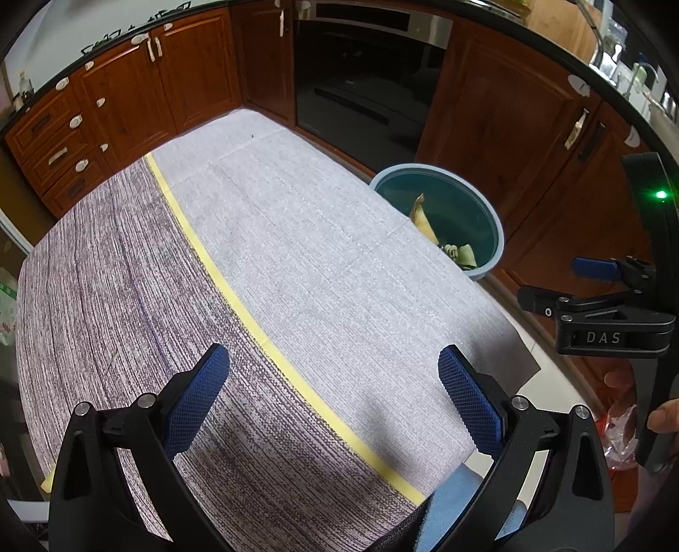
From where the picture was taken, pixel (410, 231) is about 273 mm away.
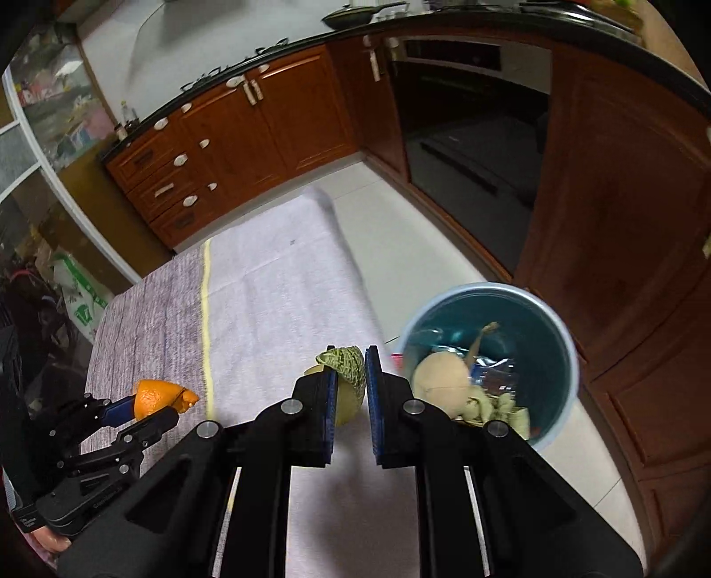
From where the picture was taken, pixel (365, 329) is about 282 mm away.
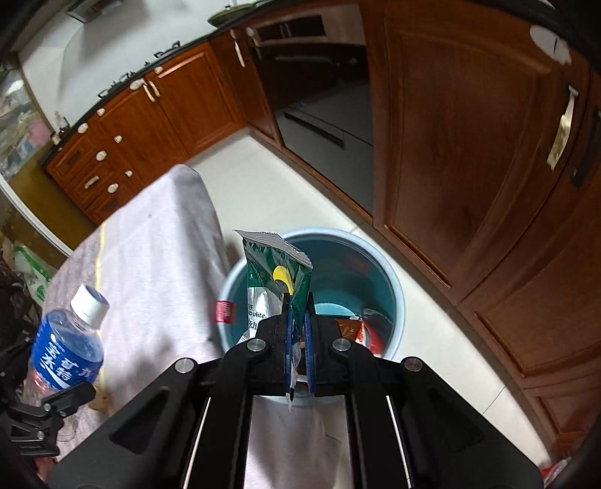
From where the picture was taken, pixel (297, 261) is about 120 mm away.
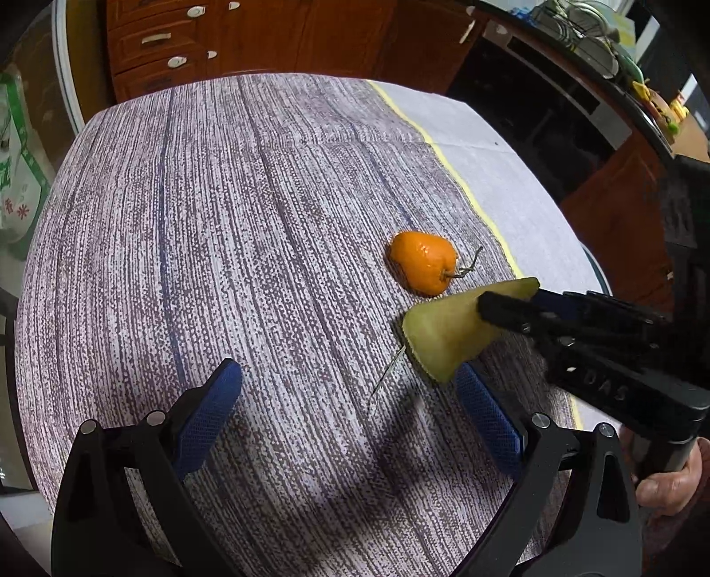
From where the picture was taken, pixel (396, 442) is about 121 mm away.
